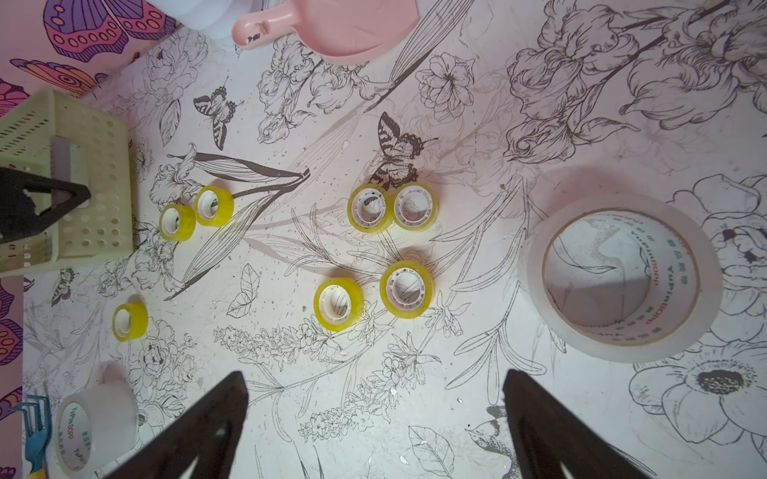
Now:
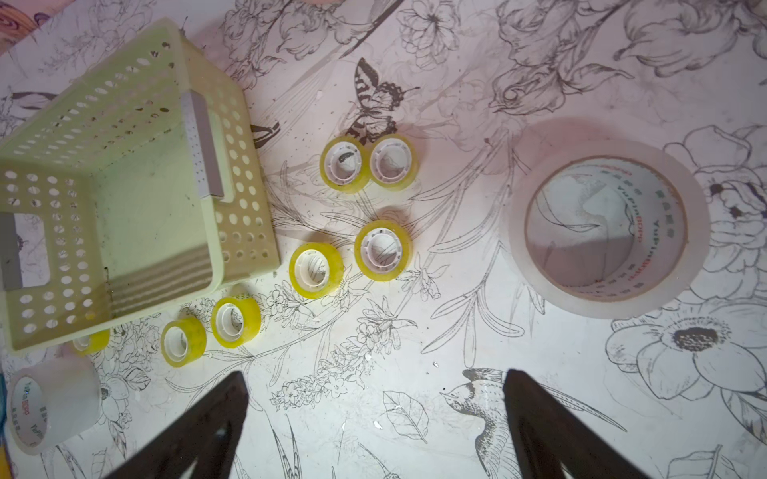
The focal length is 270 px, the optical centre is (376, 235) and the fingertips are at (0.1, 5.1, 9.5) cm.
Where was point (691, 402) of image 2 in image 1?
[721, 446]
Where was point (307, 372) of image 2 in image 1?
[335, 405]
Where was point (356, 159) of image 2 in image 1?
[381, 203]
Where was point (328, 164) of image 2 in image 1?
[354, 208]
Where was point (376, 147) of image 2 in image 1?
[399, 193]
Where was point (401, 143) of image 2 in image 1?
[422, 189]
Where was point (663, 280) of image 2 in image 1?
[680, 326]
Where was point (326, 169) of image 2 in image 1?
[353, 213]
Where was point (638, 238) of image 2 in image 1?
[654, 281]
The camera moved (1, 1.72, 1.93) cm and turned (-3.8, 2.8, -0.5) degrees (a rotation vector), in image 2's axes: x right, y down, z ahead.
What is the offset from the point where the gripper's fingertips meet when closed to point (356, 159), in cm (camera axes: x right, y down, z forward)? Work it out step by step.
Same point in image 1: (381, 203)
Lens distortion: small, but non-square pixels can throw off triangulation
Estimated depth ≈ 25.2 cm
Right of the camera ≈ -1.8 cm
Down from the camera ≈ -6.6 cm
From the fingertips = (right, down, depth) − fingertips = (-1.8, -6.6, 25.2) − (0.1, 5.1, 9.5) = (-1.9, -11.7, 15.7) cm
Would closing now pinch that exact spot? no
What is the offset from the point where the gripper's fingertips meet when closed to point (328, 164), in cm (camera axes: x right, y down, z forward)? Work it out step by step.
Same point in image 1: (354, 208)
Lens distortion: small, but non-square pixels can throw off triangulation
Estimated depth ≈ 24.6 cm
Right of the camera ≈ -4.4 cm
Down from the camera ≈ -6.0 cm
From the fingertips = (right, down, depth) − fingertips = (-4.4, -6.0, 24.6) − (0.1, 5.1, 9.5) = (-4.5, -11.1, 15.1) cm
Would closing now pinch that exact spot? no
